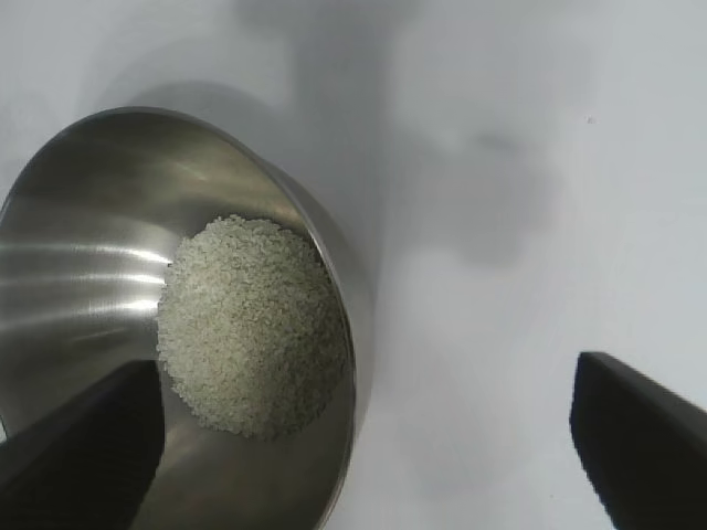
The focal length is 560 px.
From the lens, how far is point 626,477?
0.334 feet

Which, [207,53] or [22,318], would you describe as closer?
[22,318]

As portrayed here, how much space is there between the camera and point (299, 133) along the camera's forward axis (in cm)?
31.8

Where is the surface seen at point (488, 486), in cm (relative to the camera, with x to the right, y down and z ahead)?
(6.5, 11.6, 28.2)

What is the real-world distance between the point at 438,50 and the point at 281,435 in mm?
221

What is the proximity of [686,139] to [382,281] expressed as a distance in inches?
6.06

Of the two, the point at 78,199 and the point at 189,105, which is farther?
the point at 189,105

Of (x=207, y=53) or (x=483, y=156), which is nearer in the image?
(x=483, y=156)

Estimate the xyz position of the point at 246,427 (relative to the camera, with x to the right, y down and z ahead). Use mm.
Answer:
(-62, 99, 321)

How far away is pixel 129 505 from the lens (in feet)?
0.351

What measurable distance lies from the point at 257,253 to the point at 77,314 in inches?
3.85

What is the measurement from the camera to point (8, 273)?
0.267 meters

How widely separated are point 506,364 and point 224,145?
6.77 inches

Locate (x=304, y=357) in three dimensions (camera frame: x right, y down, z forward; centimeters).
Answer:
(-2.9, 5.7, 31.0)

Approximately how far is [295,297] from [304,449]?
0.080 metres

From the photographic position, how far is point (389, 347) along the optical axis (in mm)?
299

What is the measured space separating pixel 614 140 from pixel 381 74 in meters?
0.120

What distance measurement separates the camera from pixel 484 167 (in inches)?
11.08

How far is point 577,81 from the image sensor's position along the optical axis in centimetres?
26.6

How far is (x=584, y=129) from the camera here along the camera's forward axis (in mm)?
265

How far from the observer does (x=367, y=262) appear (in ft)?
0.997
